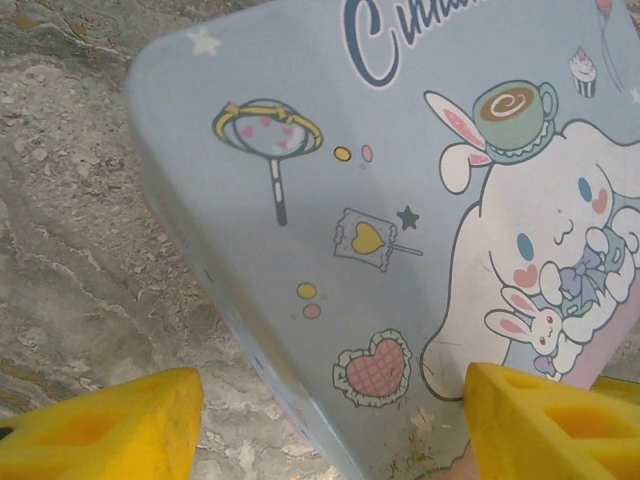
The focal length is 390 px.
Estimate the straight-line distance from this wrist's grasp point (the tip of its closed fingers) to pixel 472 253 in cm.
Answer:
4.8

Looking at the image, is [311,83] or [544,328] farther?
[544,328]

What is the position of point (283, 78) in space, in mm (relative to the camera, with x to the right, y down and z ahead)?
(-9, -34, 81)

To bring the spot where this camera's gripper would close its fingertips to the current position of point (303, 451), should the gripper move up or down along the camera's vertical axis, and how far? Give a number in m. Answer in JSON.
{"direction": "down", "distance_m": 0.046}

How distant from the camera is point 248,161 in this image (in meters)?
0.077

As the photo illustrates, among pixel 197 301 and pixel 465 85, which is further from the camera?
pixel 197 301

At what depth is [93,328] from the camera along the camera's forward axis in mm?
126

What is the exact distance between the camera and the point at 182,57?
74 mm

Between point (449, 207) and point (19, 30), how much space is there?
0.147 m

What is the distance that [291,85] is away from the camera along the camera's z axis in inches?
3.23

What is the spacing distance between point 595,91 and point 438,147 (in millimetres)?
72

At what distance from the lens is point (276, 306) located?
78mm

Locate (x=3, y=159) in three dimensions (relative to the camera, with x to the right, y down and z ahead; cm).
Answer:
(-10.0, -2.5, 12.1)

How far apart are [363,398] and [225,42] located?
0.258ft

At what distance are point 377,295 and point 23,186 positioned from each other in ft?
0.381

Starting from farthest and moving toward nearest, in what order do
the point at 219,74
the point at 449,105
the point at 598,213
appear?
the point at 598,213 > the point at 449,105 > the point at 219,74

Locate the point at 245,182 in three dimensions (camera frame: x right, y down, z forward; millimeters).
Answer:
(-15, -11, 76)

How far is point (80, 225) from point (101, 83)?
0.050 meters

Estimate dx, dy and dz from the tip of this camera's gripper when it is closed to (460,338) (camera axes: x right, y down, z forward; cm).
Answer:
(3.1, -1.1, 0.1)

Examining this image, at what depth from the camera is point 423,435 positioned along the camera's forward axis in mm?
88

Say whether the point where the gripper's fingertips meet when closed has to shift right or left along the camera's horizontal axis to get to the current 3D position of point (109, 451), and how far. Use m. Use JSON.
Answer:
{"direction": "left", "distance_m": 0.033}

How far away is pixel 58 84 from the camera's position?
5.11 inches

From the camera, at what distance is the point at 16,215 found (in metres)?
0.121

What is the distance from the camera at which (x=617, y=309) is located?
0.121 meters

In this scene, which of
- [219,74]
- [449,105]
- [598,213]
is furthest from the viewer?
[598,213]

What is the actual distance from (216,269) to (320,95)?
4.3 cm

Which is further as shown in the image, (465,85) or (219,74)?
(465,85)
